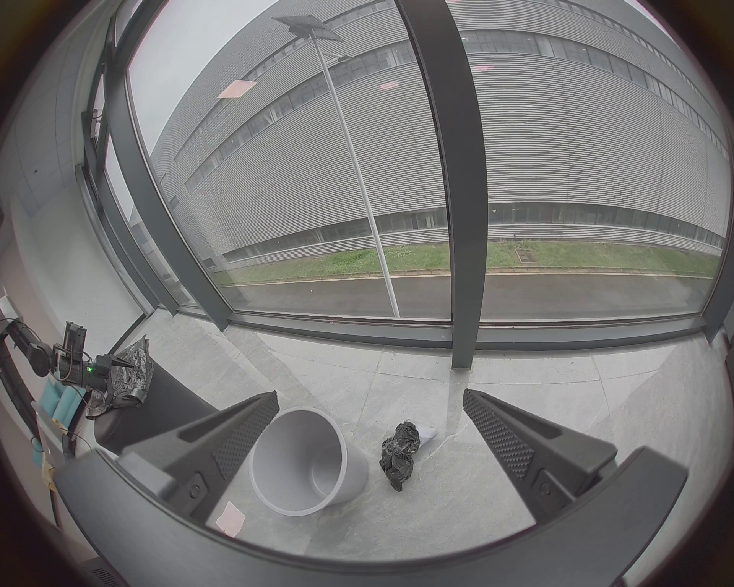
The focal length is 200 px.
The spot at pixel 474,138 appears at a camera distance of 8.9 in.
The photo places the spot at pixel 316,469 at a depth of 18.3 in.
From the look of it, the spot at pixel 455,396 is 21.4 in from the camera.
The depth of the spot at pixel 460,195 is 11.7 in.
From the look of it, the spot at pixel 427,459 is 16.6 in from the camera.
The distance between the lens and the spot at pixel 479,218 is 12.2 in.
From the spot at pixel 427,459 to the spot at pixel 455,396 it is 8.2 in.
